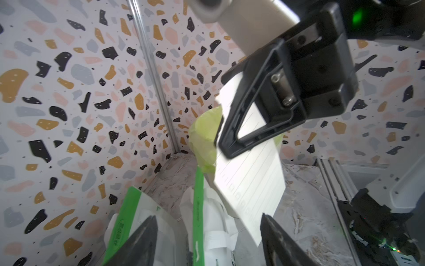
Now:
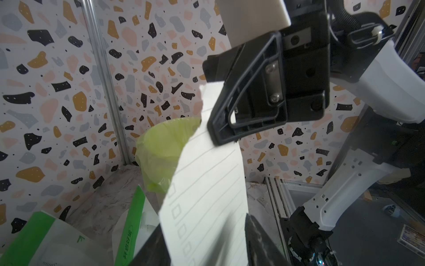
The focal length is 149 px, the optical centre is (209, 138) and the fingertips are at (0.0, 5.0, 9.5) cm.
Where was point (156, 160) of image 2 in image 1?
[209, 144]
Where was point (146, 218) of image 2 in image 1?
[207, 193]
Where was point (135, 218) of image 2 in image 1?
[200, 192]
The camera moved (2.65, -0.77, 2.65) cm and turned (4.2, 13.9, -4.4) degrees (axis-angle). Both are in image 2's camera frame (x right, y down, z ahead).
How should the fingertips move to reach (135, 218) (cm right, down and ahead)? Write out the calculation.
In image 1: (200, 192)
Lens distortion: small
Corrected for the turn = (200, 192) rotated by (-4.2, -13.9, 4.4) degrees = (157, 205)
Shift in x = 157 − 135 = 22 px
Pixels from centre = 157 − 209 = -52 px
Depth = (focal length × move right − pixels from centre × move ahead) / shift = (149 × 2.65 − (-52) × 2.65) / 22 = (394.85 − (-137.8)) / 22 = 532.65 / 22 = 24.2 cm
Right of the camera ≈ -12.2 cm
Down from the camera ≈ 12.1 cm
From the fingertips = (right, down, depth) − fingertips = (-12.2, 12.1, 24.2) − (0.0, 5.0, 9.5) = (-12.2, 7.1, 14.7) cm
Between the fingers? no
